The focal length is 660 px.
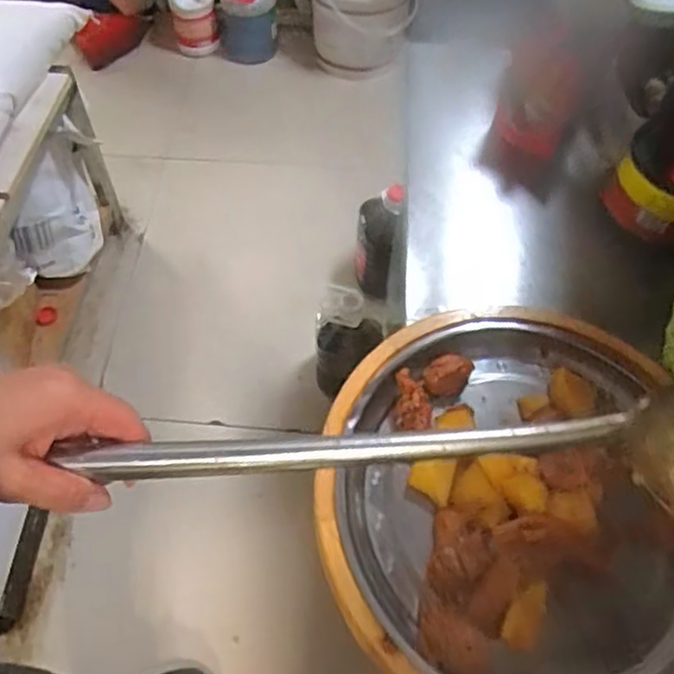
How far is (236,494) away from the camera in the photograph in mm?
1479

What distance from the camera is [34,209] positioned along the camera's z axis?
150.5cm

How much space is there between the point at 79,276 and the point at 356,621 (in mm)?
1312

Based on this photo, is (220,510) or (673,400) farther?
(220,510)

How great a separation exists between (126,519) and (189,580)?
19.3cm

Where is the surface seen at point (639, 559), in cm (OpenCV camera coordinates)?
(24.6, 17.8, 57.7)

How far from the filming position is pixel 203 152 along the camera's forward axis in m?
2.04

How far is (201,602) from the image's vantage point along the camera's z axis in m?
1.41

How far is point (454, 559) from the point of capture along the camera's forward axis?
57.5cm

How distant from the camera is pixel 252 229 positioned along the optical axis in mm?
2051

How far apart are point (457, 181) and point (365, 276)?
871 mm

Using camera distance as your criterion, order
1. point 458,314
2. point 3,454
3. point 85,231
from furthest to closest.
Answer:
1. point 85,231
2. point 458,314
3. point 3,454

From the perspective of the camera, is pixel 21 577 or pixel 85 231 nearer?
pixel 21 577

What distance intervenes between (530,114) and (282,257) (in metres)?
1.27

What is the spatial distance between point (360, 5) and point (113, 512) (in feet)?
5.13

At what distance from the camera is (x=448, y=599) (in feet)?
1.86

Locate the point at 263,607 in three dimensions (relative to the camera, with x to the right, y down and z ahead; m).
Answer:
(-0.151, 0.533, 1.391)

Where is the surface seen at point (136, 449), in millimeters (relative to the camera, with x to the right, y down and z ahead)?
(-117, 64, 388)

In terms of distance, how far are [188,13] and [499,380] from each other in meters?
2.10

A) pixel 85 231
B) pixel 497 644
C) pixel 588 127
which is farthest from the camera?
pixel 85 231

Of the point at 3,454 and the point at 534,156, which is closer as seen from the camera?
the point at 3,454

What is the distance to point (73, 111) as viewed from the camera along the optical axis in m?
1.50

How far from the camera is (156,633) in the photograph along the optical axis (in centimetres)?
138.6
